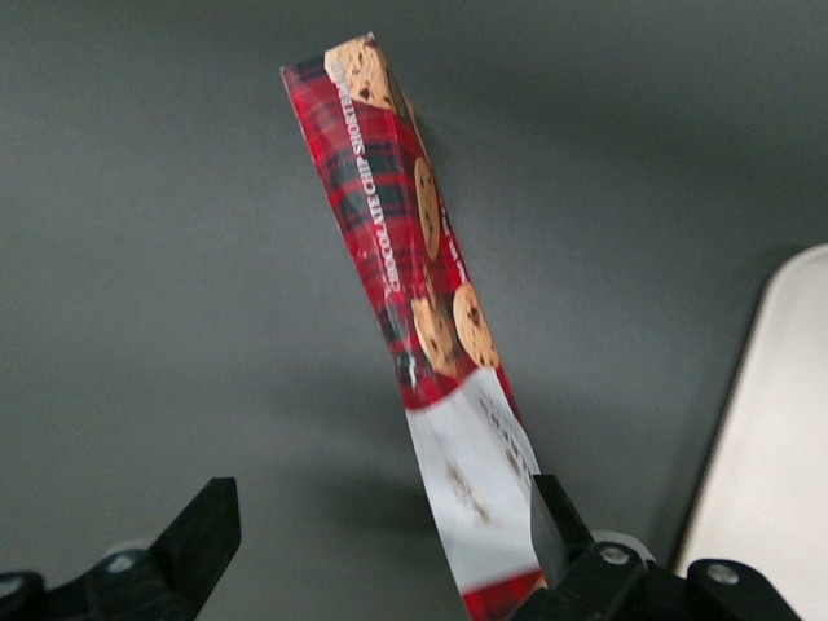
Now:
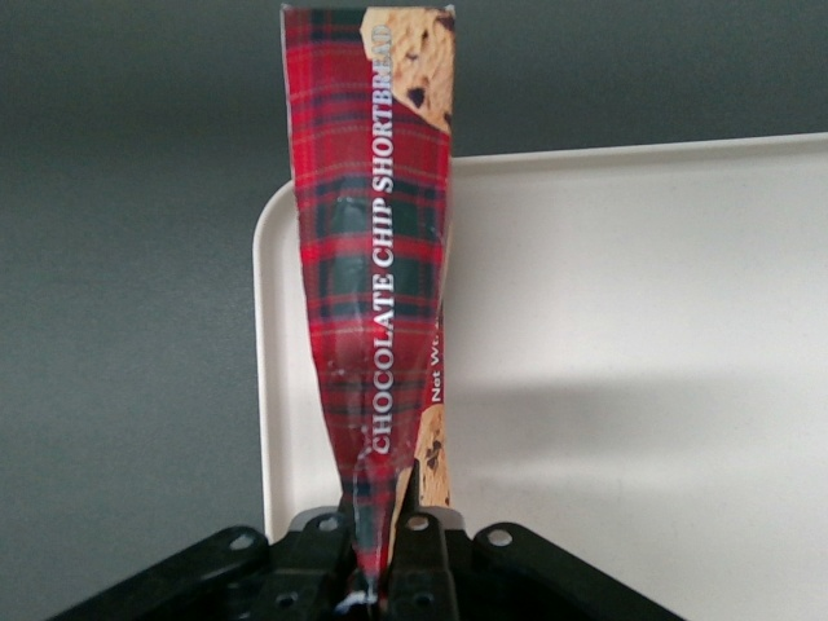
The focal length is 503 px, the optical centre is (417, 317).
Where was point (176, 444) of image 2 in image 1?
[620, 404]
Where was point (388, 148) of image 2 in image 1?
moved
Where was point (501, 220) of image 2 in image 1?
out of view
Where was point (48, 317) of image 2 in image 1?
[553, 268]
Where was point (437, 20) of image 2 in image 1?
moved
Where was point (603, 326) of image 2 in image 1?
out of view
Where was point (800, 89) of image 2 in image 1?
out of view
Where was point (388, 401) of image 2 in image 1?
moved
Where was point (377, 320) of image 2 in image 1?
moved
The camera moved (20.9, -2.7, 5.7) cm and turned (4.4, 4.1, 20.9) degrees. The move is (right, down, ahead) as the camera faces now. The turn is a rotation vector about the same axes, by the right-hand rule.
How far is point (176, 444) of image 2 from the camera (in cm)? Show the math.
In image 1: (620, 404)
Lens distortion: small
Without the rotation = (620, 404) rotated by (-4.4, -4.1, -20.9) degrees = (606, 370)
Disparity in x = 606 − 176 = 430 px
Pixels from centre = 606 − 417 = 189 px
Depth = (focal length × move right − pixels from centre × move ahead) ÷ disparity = (503 × 20.9 − 189 × 5.7) ÷ 430 = (10512.7 − 1077.3) ÷ 430 = 9435.4 ÷ 430 = 21.9 cm
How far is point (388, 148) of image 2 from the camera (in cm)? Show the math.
In image 1: it moved, so can't triangulate
Depth by eye ≈ 9.8 cm
